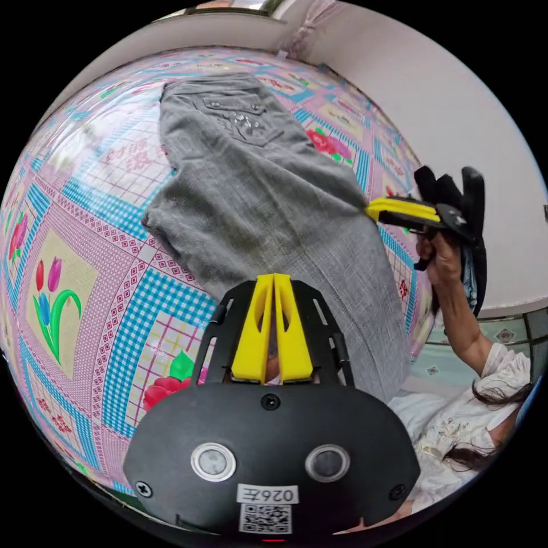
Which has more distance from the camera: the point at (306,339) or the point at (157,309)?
point at (157,309)
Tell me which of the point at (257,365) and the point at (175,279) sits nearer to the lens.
point at (257,365)
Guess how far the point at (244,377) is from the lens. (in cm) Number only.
6.1
